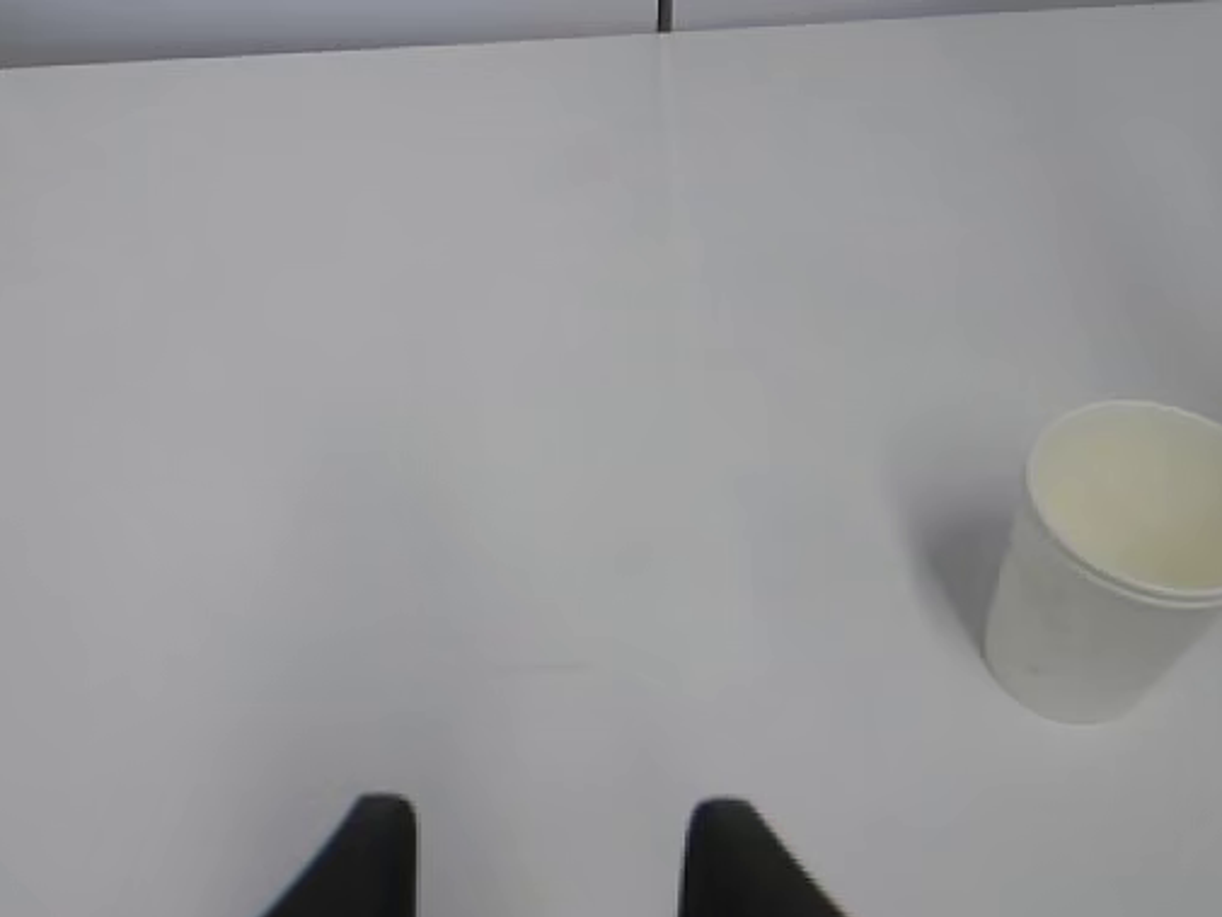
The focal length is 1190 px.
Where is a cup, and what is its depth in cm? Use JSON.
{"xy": [1150, 521], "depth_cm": 36.4}
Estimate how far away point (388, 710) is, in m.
0.40
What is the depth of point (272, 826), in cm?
37.5
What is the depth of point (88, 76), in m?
0.66
